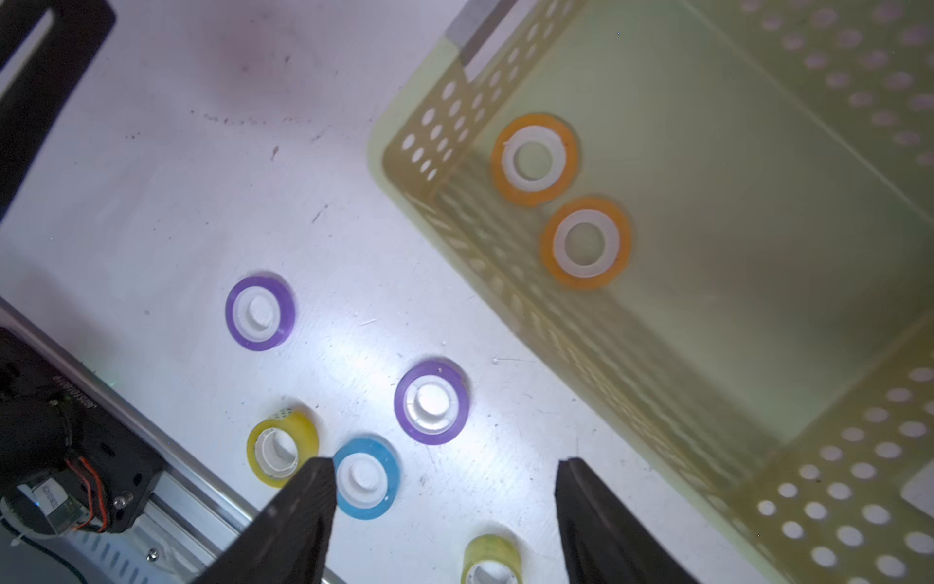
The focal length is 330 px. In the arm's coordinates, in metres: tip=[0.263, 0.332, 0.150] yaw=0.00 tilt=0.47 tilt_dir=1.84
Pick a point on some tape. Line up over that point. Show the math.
Tape: pixel (274, 463)
Spot straight below the gripper: (481, 365)
Offset right in the image ≈ -0.155 m
Offset up in the image ≈ -0.075 m
Image right, in the arm's axes = (cos(yaw), sin(yaw)) = (cos(0.00), sin(0.00)) = (1.000, 0.000)
Image up, in the arm's axes = (-sin(yaw), cos(yaw)) = (0.000, 1.000)
Move = offset right × image right + offset up × image up = -0.155 × (1.000, 0.000) + (-0.075) × (0.000, 1.000) = (-0.155, -0.075) m
Goal = tip + move = (0.263, 0.332) + (-0.155, -0.075) = (0.108, 0.257) m
Distance to move = √((-0.155)² + (-0.075)²) = 0.172 m
Lined up already (within 0.02 m)? 0.172 ≥ 0.02, so no
